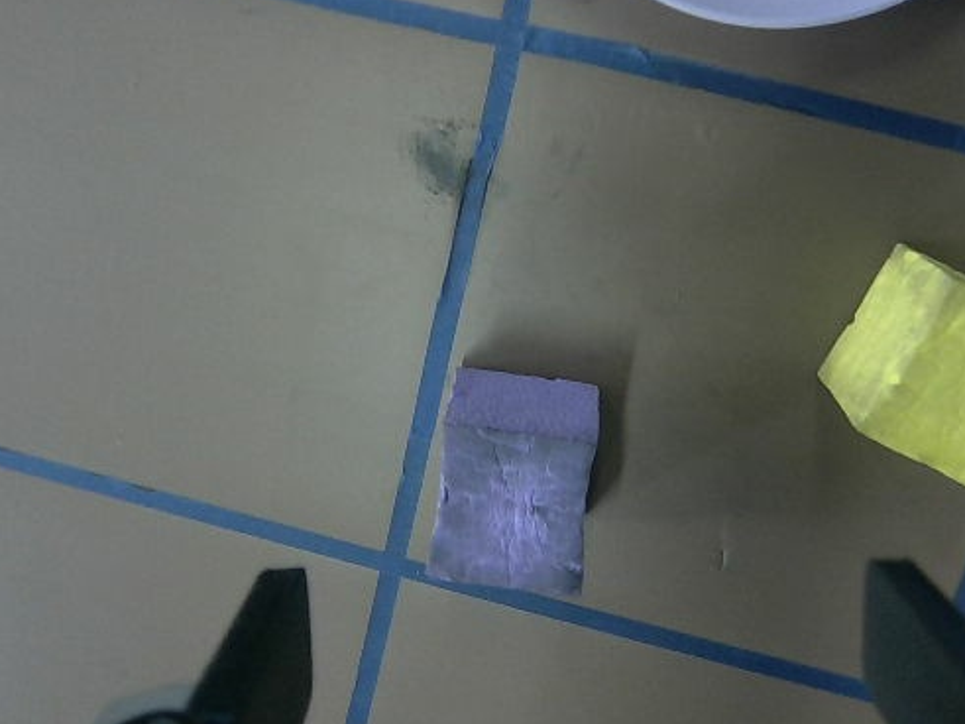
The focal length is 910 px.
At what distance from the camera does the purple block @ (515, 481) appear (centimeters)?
Its depth is about 33.0 centimeters.
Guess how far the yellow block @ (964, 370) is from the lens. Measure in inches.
Its depth is about 12.0 inches.
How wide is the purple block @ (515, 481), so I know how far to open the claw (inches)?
Just about 2.1 inches.
